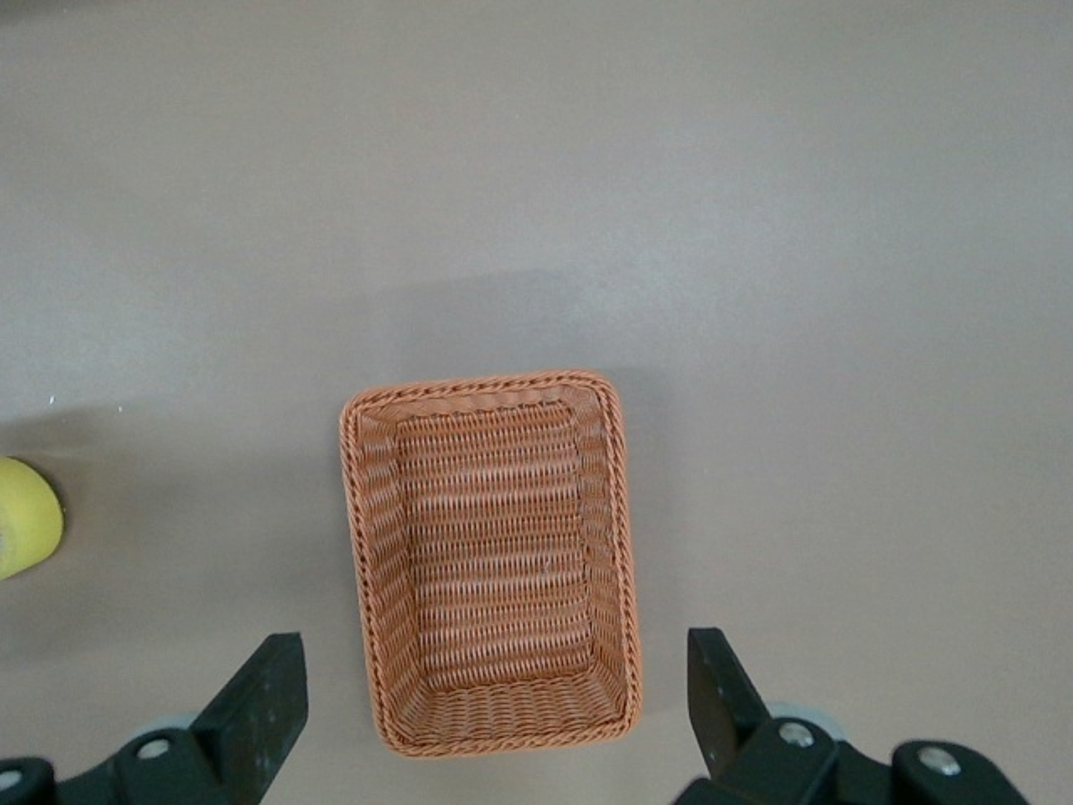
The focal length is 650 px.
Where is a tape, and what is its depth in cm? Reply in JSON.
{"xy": [25, 515], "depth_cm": 57.3}
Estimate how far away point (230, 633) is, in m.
0.638
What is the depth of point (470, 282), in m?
0.605
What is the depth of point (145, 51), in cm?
58.8
